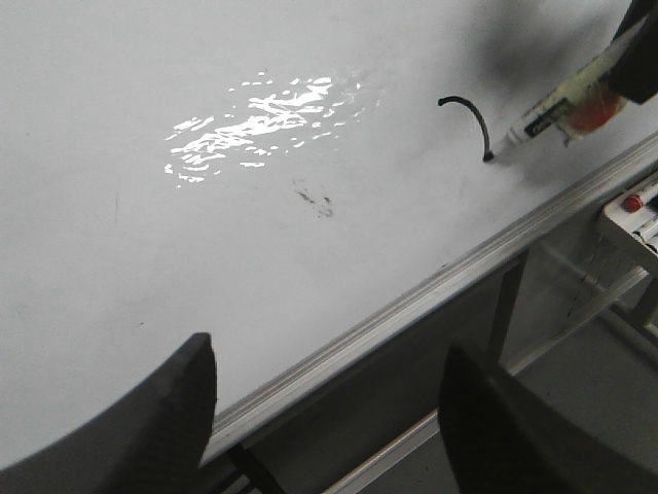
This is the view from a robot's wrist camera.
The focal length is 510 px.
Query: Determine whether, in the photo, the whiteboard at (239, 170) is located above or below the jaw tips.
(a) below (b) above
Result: b
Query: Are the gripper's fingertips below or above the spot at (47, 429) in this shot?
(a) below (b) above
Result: b
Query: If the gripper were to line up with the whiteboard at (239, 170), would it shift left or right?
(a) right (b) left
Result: b
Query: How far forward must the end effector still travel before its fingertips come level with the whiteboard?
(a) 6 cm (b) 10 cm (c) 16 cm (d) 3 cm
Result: c
